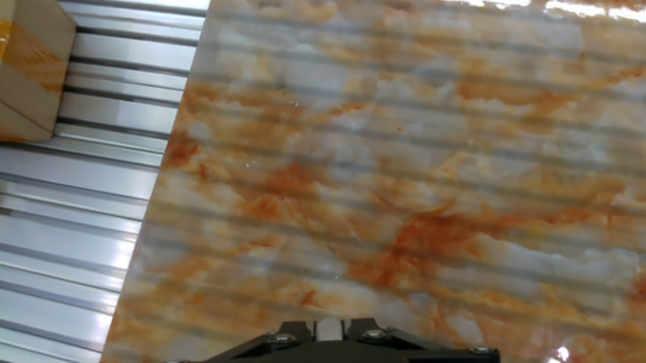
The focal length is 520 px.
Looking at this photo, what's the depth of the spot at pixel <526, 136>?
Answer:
approx. 54.4 centimeters
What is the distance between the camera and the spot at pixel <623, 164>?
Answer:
approx. 52.0 centimeters
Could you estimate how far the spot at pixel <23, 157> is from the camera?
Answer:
approx. 63.8 centimeters
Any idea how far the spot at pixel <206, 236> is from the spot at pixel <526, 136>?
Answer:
approx. 35.8 centimeters
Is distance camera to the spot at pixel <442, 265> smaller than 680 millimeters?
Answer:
yes
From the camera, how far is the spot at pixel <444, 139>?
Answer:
approx. 55.8 centimeters
